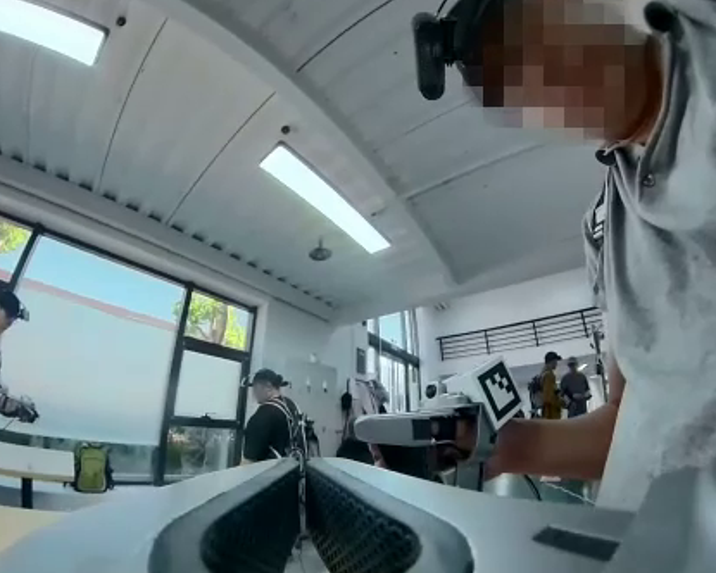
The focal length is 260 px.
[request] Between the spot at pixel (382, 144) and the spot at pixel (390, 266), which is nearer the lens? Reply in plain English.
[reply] Should be the spot at pixel (382, 144).
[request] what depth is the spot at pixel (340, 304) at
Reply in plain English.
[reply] Roughly 408 cm.
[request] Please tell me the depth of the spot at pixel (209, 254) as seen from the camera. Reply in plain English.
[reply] The camera is 254 cm from the spot at pixel (209, 254).
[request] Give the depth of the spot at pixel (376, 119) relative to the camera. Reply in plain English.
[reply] Estimated at 162 cm.
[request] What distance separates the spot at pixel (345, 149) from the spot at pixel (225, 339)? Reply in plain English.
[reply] Approximately 247 cm.
